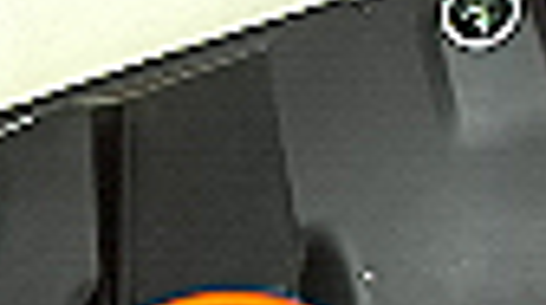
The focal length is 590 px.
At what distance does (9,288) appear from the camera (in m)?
0.571

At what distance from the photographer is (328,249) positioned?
1.447 feet

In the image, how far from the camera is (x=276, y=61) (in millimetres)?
508

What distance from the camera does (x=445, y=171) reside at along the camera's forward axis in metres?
0.423

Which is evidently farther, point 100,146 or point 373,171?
point 100,146

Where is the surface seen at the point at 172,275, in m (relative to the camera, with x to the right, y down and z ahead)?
(-0.090, 0.112, 0.529)

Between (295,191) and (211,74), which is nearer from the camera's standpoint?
(295,191)

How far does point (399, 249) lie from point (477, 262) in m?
0.055

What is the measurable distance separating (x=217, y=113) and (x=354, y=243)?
0.205 m

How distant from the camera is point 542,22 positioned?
1.379ft

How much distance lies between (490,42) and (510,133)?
7.0 centimetres

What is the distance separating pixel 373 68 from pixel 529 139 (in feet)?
0.433

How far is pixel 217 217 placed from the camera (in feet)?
1.733

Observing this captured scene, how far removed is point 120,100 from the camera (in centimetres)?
63.6

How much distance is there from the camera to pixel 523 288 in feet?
1.246

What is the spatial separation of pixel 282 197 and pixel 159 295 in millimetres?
144

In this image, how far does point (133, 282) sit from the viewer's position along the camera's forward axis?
1.791 feet

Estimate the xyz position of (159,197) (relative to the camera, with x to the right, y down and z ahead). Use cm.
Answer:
(-10.8, 4.4, 56.6)

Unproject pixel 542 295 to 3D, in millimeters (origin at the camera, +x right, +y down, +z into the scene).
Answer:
(178, 94, 374)

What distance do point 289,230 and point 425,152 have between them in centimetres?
13.2
